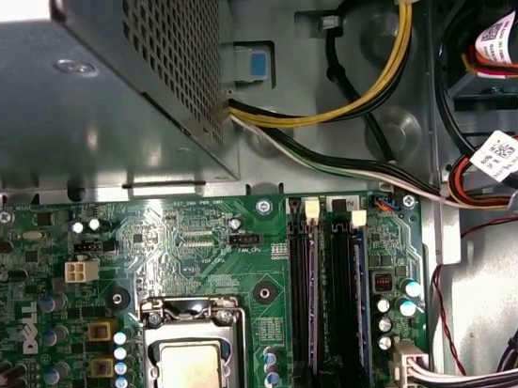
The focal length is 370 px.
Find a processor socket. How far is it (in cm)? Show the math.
Location: (191, 371)
Opposite edges: (159, 374), (221, 374)
Apparent span = 221 − 159 = 62 px
True span ≈ 3.1 cm
Depth = focal length × true span / apparent span = 370 × 3.1 / 62 = 18.5 cm
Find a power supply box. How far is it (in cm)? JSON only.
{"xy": [97, 85], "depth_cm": 6.8}
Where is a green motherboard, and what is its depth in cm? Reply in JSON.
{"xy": [181, 236], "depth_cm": 19.0}
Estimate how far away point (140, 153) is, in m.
0.126
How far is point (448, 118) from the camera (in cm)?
13.1
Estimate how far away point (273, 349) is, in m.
0.187
